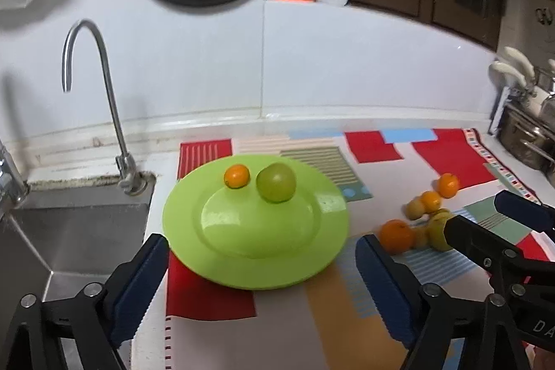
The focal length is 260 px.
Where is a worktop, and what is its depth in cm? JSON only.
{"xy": [248, 356], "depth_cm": 17.4}
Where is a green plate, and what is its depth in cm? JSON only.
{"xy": [307, 255], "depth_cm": 25.2}
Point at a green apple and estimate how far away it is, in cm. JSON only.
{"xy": [276, 182], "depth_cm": 30.7}
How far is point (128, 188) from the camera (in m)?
0.33
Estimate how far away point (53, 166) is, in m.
0.39
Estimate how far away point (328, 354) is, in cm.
17.3
